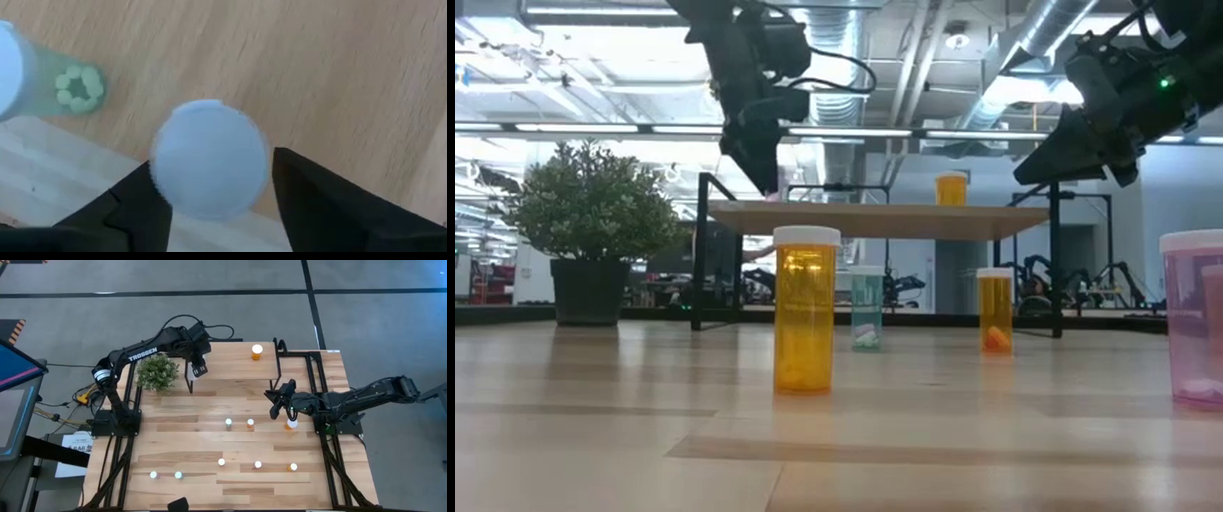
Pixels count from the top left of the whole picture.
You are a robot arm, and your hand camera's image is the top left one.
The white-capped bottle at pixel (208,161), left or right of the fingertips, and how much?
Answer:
From here, 0.007m to the left.
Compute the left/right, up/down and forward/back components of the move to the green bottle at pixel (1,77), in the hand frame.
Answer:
The fingertips need to go 0.057m to the left, 0.034m up and 0.019m back.
